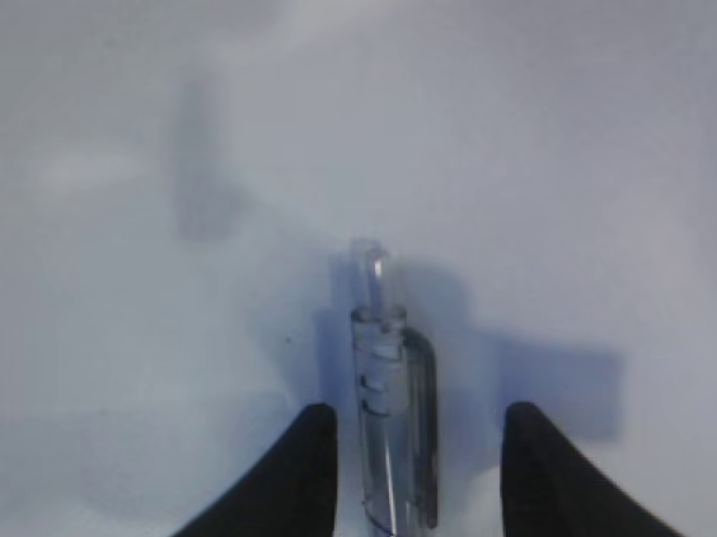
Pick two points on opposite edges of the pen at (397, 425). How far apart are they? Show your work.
Actual span ≈ 1.4 cm
Endpoints: (360, 428), (436, 422)
Apparent span = √((436 − 360)² + (428 − 422)²) = 76 px
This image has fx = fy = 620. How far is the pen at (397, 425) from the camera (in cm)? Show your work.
Distance from the camera = focal length × actual span / apparent span = 620 × 1.4 / 76 = 11.4 cm
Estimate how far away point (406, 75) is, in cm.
10.6
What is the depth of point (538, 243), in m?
0.113
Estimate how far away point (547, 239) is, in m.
0.113
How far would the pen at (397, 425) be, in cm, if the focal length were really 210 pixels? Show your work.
Distance from the camera = focal length × actual span / apparent span = 210 × 1.4 / 76 = 3.9 cm
